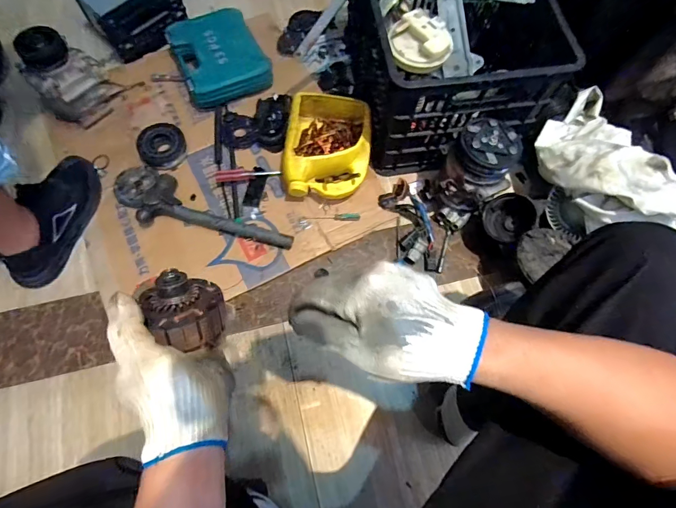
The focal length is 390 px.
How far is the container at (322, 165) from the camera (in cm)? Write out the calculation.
Opposite edges: (325, 93), (325, 199)
True span ≈ 23.1 cm
Apparent span = 199 − 93 = 106 px
Distance from the camera = focal length × true span ÷ apparent span = 390 × 23.1 ÷ 106 = 85.0 cm
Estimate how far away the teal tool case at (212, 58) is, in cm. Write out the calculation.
Opposite edges: (206, 13), (235, 100)
True span ≈ 22.7 cm
Apparent span = √((235 − 206)² + (100 − 13)²) = 92 px
Distance from the camera = focal length × true span ÷ apparent span = 390 × 22.7 ÷ 92 = 96.2 cm
